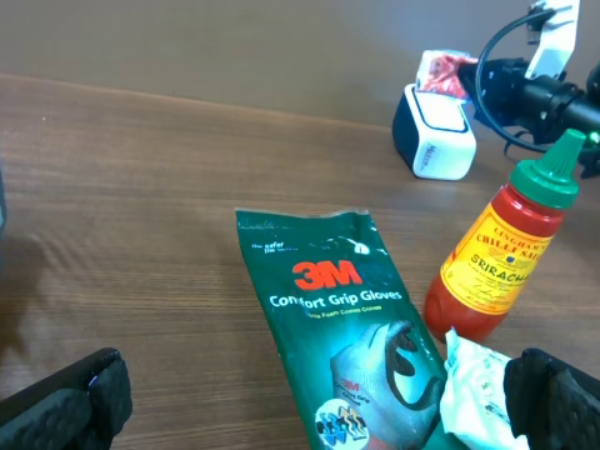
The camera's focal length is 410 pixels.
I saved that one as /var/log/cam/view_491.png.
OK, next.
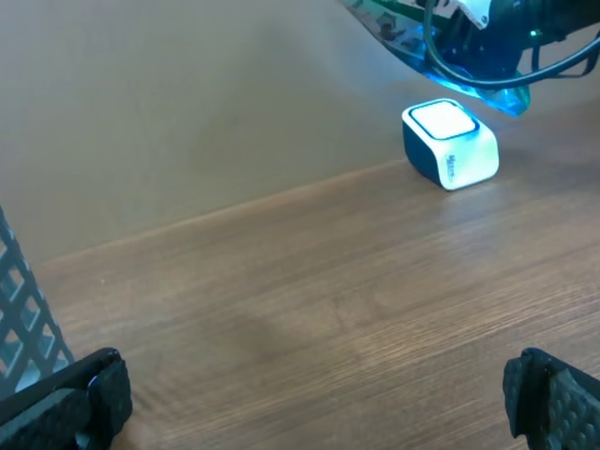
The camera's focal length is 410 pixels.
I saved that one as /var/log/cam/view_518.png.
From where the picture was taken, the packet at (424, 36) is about 37.8 cm away.
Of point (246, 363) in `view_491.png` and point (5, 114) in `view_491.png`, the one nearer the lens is point (246, 363) in `view_491.png`.
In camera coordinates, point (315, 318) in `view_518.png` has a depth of 37.0 cm.
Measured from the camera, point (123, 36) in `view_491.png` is 53.0 cm away.
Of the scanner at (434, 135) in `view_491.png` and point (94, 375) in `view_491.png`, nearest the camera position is point (94, 375) in `view_491.png`.
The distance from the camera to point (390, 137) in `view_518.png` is 63.8 cm.
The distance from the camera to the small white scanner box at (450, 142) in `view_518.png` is 50.1 cm.
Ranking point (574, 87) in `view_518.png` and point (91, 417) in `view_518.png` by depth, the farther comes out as point (574, 87) in `view_518.png`.
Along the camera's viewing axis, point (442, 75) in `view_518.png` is 38.9 cm out.
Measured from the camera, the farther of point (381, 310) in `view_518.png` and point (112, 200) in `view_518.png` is point (112, 200) in `view_518.png`.
